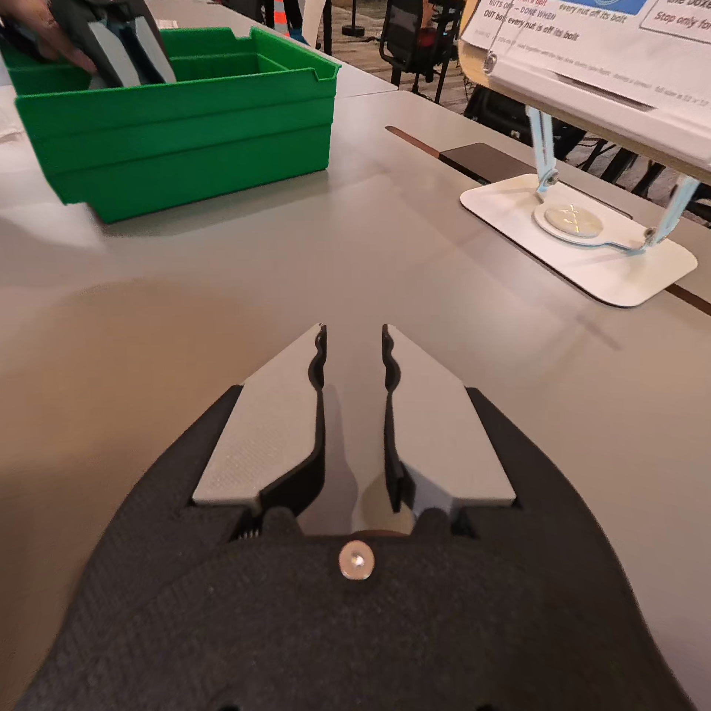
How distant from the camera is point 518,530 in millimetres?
58

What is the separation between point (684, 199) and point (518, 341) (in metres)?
0.181

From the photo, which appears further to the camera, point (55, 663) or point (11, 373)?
point (11, 373)

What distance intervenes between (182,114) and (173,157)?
38 mm

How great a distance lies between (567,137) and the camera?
1.758 metres

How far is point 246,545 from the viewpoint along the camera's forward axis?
0.169 feet

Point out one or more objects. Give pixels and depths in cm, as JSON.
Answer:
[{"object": "grey table", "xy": [230, 292], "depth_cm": 25.5}, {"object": "white stand", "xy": [577, 238], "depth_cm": 32.4}, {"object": "dark strip", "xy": [481, 161], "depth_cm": 44.5}, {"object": "printed sheet", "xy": [600, 50], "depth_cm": 20.9}, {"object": "green bin", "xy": [184, 146], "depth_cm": 28.5}]

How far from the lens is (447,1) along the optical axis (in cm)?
198.0

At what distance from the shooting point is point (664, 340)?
255mm

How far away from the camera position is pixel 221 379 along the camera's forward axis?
206 mm

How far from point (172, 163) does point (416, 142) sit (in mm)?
362

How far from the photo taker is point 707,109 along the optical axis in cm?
17.6

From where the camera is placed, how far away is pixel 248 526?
2.43 inches

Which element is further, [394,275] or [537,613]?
[394,275]

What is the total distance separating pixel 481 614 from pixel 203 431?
2.76 inches

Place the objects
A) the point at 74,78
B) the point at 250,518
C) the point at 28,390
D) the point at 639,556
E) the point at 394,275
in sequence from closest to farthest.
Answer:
1. the point at 250,518
2. the point at 639,556
3. the point at 28,390
4. the point at 394,275
5. the point at 74,78

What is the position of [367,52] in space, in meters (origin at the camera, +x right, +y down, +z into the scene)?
(0.169, -4.122, 4.057)

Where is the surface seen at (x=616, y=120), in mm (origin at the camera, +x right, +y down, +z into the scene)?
(174, -157, 199)
